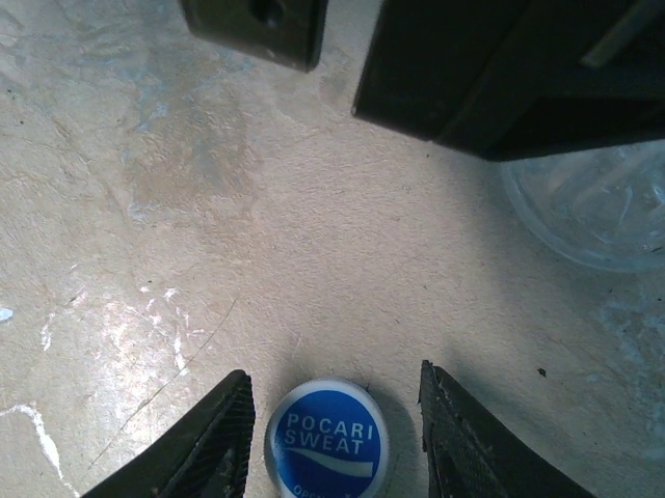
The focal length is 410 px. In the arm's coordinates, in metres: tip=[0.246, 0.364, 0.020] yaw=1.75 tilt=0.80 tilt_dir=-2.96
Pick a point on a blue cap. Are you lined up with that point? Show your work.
Blue cap: at (326, 436)
Going straight down, the gripper lands at: (339, 385)
Offset right in the picture ≈ -0.002 m
Offset up in the picture ≈ -0.012 m
Picture right, in the arm's axes = (cos(yaw), sin(yaw)) = (cos(1.75), sin(1.75)) = (-0.178, 0.984)
Picture up, in the arm's axes = (-sin(yaw), cos(yaw)) = (-0.984, -0.178)
Move = offset right · picture right + offset up · picture up = -0.002 · (-0.178, 0.984) + (-0.012) · (-0.984, -0.178) = (0.012, 0.000) m
Target = tip + move = (0.246, 0.364) + (0.012, 0.000) = (0.258, 0.364) m
Distance to move = √(0.012² + 0.000²) = 0.012 m
Lined up (within 0.02 m)? 0.012 < 0.02, so yes
